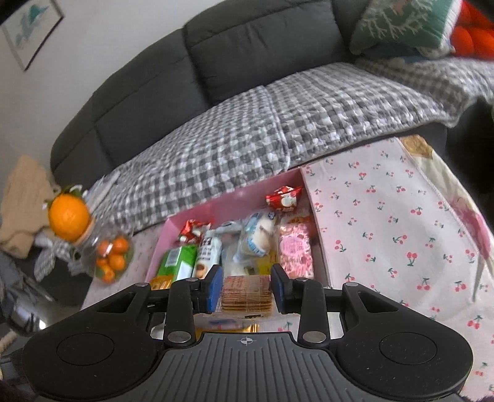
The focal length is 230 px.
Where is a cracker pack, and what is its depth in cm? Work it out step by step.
Pixel: (247, 293)
Opposite edges: (245, 275), (246, 312)
Span in the image = sqrt((246 - 245)**2 + (312 - 275)**2) = 37 px
Physical span ~ 2.2 cm
Depth = focal length * physical span / span in the image = 230 * 2.2 / 37 = 13.7 cm
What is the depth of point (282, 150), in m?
0.38
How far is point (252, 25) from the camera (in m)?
0.63
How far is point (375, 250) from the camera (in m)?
0.23
